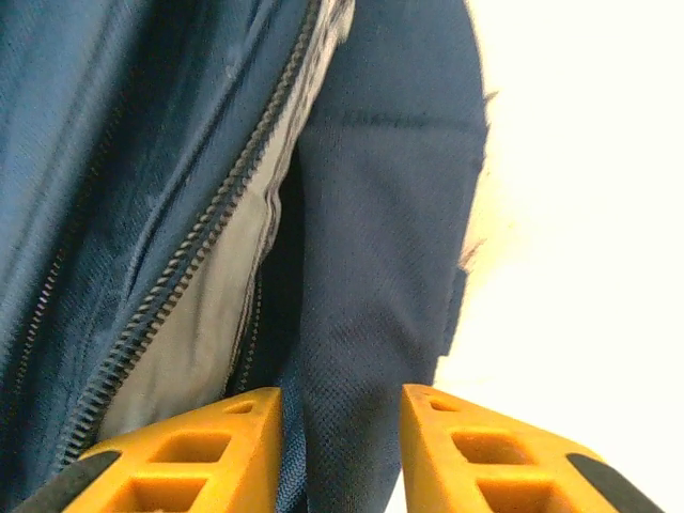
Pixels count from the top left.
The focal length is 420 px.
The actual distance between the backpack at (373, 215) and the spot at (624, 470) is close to 11 centimetres.
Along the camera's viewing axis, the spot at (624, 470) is 12 centimetres out.
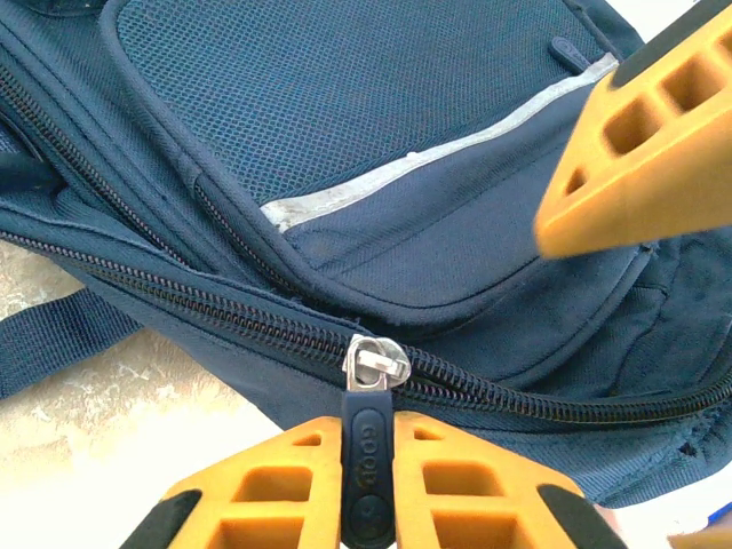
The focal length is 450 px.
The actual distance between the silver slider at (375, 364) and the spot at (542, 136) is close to 14 centimetres.
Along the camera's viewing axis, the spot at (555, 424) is 11 centimetres out.
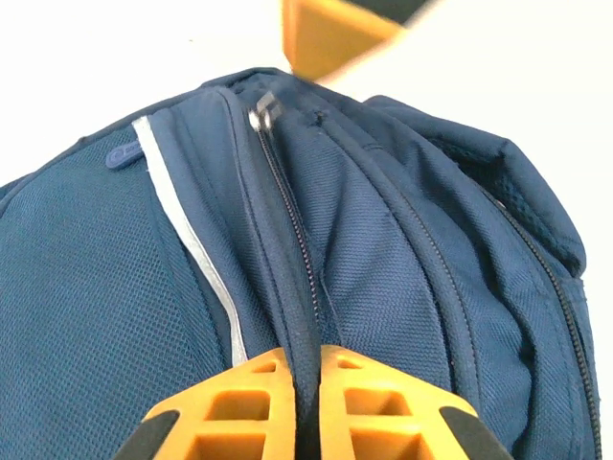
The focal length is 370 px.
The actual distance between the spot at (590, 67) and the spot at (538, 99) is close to 4 centimetres.
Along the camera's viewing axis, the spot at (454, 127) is 16 centimetres out.
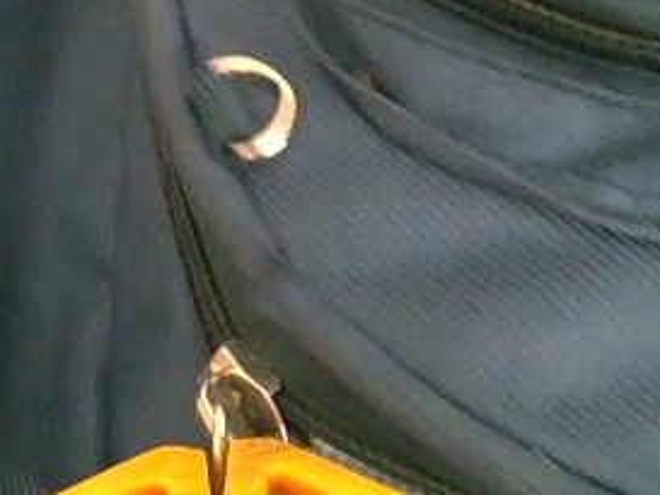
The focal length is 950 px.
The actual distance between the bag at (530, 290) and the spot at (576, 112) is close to 2 centimetres.
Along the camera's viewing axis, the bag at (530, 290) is 10 centimetres out.
